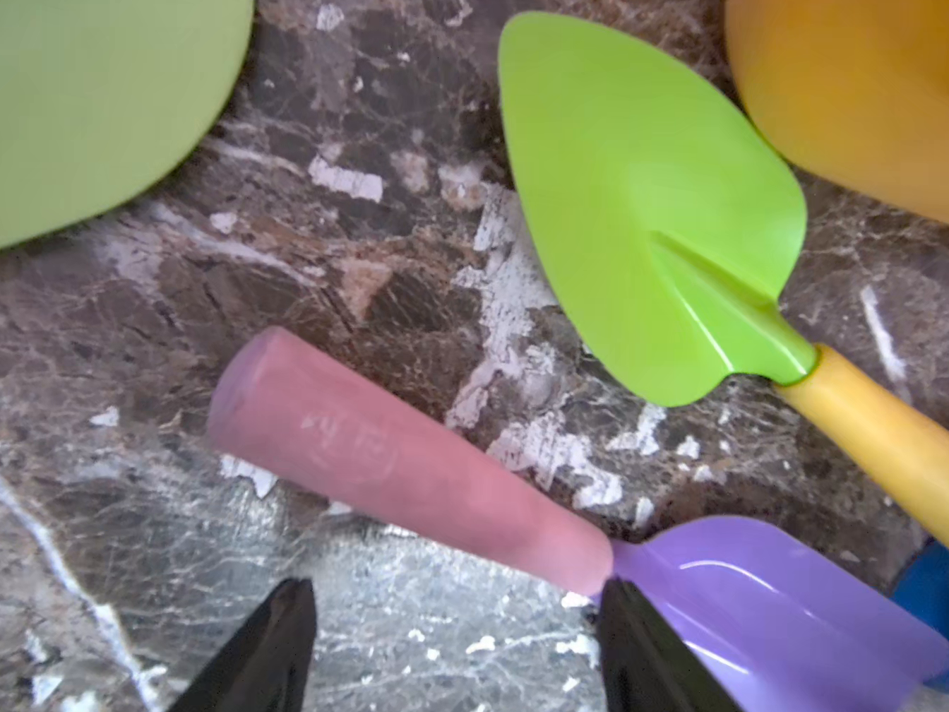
Is the fingertip distance to the bright green shovel at column 661, row 198 shorter than 20 centimetres? Reply YES or NO. YES.
